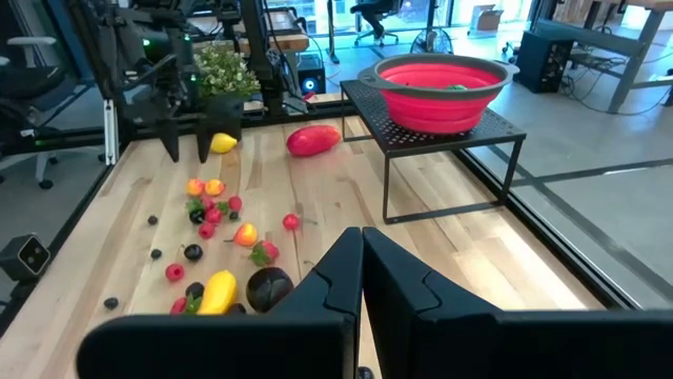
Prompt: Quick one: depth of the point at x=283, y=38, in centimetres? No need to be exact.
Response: Estimated at 168 cm.

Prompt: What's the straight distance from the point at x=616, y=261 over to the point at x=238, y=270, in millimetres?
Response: approx 1776 mm

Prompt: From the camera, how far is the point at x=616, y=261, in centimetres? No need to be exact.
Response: Somewhere near 153 cm.

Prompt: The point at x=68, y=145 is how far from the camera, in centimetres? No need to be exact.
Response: The camera is 82 cm from the point at x=68, y=145.

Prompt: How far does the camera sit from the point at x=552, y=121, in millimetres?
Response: Roughly 2707 mm from the viewpoint.

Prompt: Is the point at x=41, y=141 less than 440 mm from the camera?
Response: No

